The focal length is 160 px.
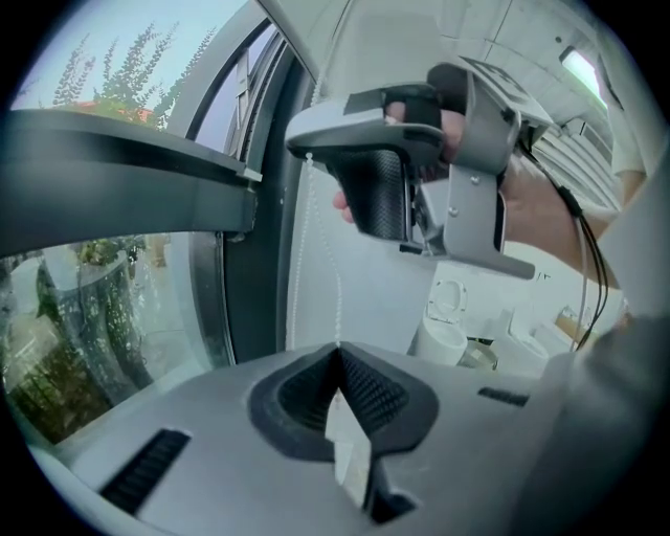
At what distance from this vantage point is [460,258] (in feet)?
0.266

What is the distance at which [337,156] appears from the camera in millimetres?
116

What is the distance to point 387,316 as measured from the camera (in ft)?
0.788

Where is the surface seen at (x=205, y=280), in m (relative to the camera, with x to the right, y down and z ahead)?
(-0.288, 0.030, 0.292)

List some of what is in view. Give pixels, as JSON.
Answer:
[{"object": "chain", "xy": [338, 313]}]

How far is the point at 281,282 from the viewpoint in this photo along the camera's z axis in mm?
247

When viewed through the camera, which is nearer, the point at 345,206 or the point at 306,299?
the point at 345,206

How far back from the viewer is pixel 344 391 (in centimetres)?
7.5

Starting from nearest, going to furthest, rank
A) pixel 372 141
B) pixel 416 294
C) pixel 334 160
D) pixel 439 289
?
pixel 372 141 → pixel 334 160 → pixel 416 294 → pixel 439 289

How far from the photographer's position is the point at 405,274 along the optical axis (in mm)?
220

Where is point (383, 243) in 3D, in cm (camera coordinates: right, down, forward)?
(6.9, -3.3, 22.1)

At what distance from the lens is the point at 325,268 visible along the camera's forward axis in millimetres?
252

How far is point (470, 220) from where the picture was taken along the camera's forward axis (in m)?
0.076

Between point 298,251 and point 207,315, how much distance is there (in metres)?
0.301

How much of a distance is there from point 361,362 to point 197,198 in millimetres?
216

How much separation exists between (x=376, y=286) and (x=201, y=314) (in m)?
0.434

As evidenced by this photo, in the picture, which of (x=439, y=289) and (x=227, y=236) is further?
(x=439, y=289)

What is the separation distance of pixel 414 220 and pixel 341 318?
0.198 meters
